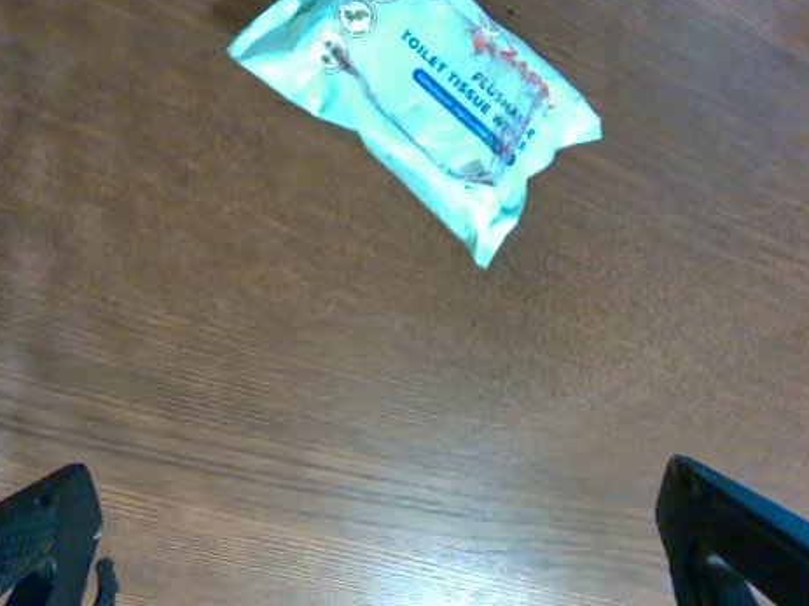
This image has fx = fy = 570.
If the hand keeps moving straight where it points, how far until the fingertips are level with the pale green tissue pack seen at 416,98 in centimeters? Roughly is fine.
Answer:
14
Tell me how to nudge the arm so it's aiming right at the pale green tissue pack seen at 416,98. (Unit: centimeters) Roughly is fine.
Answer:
right by 1, up by 5
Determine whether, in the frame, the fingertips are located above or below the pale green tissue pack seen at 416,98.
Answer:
below
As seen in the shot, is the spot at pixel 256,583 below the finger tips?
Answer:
yes
